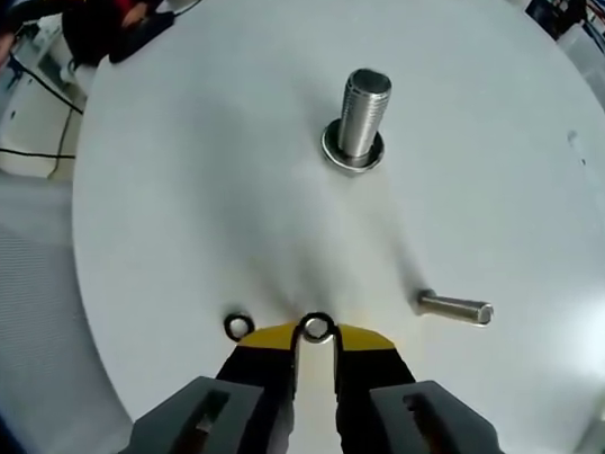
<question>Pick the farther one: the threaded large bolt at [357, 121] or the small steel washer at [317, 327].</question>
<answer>The small steel washer is more distant.</answer>
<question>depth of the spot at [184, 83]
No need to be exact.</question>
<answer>I'd estimate 17 centimeters.</answer>
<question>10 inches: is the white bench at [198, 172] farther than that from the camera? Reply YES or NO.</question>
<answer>NO.</answer>
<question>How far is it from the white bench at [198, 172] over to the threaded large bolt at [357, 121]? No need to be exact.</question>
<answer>11 centimeters</answer>
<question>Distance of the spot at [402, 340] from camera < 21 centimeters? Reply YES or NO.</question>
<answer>YES.</answer>
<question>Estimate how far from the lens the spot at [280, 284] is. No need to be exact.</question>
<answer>Looks like 13 centimeters.</answer>
